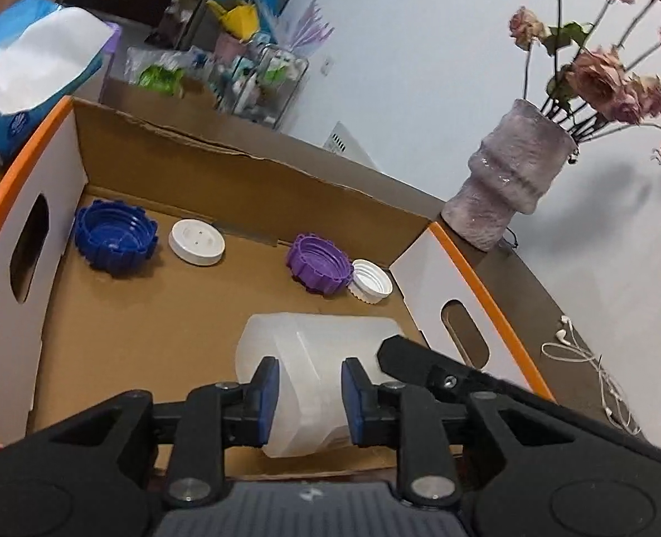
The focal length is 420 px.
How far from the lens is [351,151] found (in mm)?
1408

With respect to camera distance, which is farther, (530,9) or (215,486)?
(530,9)

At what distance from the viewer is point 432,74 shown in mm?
1151

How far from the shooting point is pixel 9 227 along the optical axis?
13.5 centimetres

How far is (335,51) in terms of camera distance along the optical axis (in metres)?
1.700

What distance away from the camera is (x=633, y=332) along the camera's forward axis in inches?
22.04

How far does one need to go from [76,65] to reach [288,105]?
1.845 meters

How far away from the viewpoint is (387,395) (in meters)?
0.105

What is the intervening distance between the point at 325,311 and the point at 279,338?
15.2cm

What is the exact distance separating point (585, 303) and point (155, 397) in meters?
0.720

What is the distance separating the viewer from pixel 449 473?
2.54 inches

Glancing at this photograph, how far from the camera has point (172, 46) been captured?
307.7 centimetres

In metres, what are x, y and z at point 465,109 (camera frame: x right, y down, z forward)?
(0.364, -0.424, 1.020)

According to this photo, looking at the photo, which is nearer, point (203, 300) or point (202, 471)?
point (202, 471)

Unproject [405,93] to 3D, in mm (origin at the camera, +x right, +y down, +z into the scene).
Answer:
(244, -560, 1241)

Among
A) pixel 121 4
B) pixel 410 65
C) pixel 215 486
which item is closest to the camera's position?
pixel 215 486

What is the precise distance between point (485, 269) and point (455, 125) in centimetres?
59.9

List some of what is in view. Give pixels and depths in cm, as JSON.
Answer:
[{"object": "blue cap", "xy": [116, 237], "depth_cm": 22.6}, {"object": "tissue pack", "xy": [14, 72], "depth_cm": 20.7}, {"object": "translucent white plastic container", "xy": [315, 373], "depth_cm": 14.7}, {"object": "white lid", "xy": [197, 242], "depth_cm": 27.5}, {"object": "white ribbed cap", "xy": [371, 281], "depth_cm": 34.9}, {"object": "purple cap", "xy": [318, 264], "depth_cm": 32.1}]
